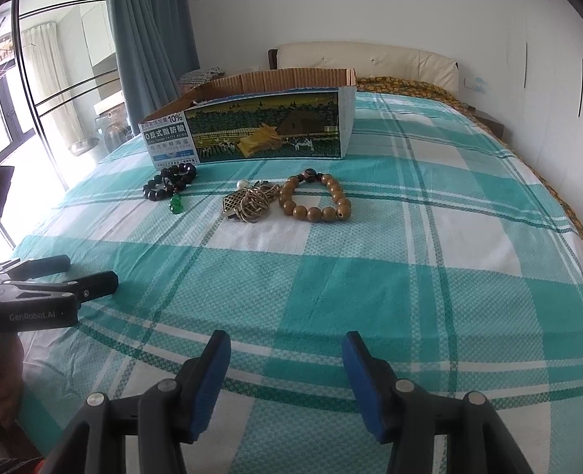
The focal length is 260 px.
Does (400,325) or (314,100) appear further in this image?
(314,100)

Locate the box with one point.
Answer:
(264,124)

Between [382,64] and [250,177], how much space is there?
224.3cm

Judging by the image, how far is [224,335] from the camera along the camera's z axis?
0.107 meters

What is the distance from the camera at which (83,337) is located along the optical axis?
0.132 metres

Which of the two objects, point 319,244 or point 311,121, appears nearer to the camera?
point 319,244

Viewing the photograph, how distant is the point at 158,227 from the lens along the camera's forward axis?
22.3 centimetres

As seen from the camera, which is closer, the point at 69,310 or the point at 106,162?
the point at 69,310

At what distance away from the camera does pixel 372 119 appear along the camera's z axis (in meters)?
0.406

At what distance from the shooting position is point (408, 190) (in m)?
0.225

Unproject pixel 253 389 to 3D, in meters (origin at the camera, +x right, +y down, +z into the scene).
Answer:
(-0.018, 0.073, 0.107)

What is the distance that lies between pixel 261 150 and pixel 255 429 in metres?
0.280

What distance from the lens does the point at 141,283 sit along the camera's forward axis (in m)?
0.169

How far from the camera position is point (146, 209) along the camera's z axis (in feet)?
0.837

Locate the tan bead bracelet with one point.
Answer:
(319, 199)

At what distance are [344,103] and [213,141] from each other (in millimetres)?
163

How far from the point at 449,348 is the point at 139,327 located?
0.617 feet

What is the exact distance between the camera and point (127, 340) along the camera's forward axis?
0.432ft

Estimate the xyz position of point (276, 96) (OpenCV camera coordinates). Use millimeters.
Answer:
(-15, -151, 245)
